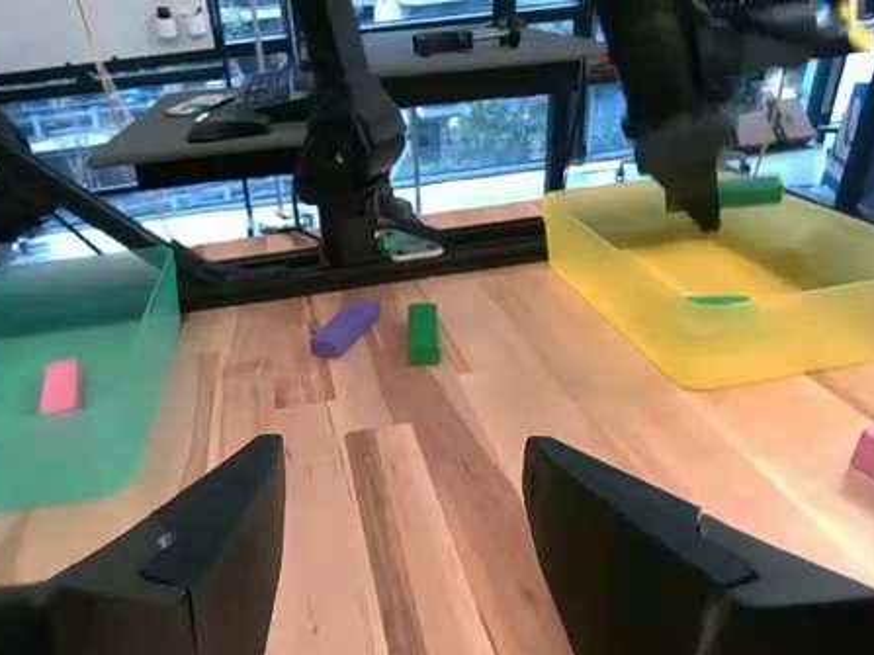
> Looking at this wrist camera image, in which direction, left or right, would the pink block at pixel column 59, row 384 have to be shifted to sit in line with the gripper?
right
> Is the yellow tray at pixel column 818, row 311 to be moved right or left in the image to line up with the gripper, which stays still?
left
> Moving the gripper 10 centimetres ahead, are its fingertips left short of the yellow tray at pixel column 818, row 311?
Yes.
